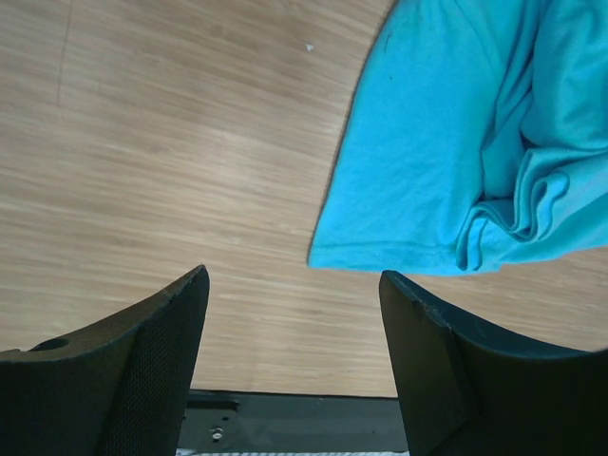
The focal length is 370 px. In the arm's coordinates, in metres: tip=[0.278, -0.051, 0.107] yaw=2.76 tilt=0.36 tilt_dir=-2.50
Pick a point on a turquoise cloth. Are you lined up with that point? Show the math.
Turquoise cloth: pixel (471, 168)
Where the gripper would land: (266, 175)
Gap right in the picture ≈ 0.137 m
Gap up in the picture ≈ -0.003 m
Picture right, in the arm's axes = (cos(yaw), sin(yaw)) = (cos(2.76), sin(2.76)) = (-0.928, 0.372)
Picture up, in the arm's axes = (-sin(yaw), cos(yaw)) = (-0.372, -0.928)
Move = gap right · picture right + gap up · picture up = 0.137 · (-0.928, 0.372) + (-0.003) · (-0.372, -0.928) = (-0.126, 0.054) m
Target = tip + move = (0.278, -0.051) + (-0.126, 0.054) = (0.152, 0.003) m
Length of the move = √((-0.126)² + 0.054²) = 0.137 m
Lined up (within 0.02 m)? 0.137 ≥ 0.02, so no
